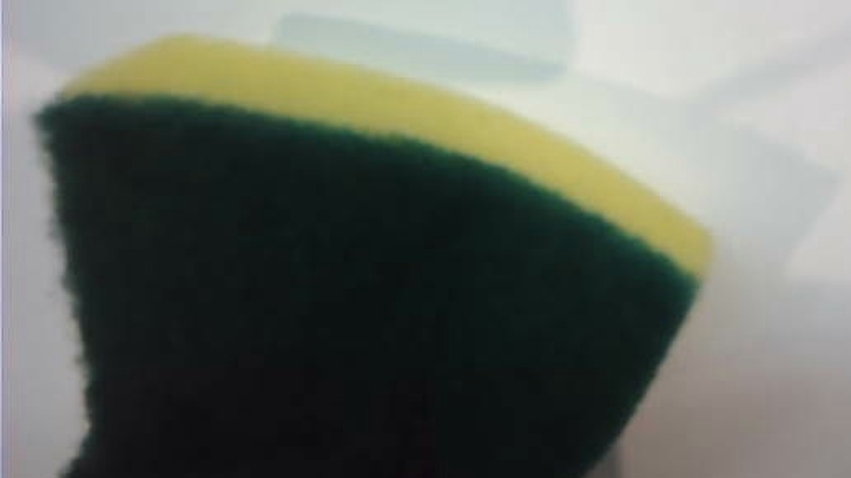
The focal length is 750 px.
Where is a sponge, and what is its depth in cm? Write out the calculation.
Pixel: (272, 320)
Endpoints: (68, 287), (695, 292)
Apparent size = sqrt((695 - 68)**2 + (292 - 287)**2) = 627 px
Physical size ~ 9.9 cm
Depth = focal length * physical size / apparent size = 750 * 9.9 / 627 = 11.8 cm
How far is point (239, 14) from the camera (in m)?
0.111
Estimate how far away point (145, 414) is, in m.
0.117
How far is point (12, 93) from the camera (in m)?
0.119
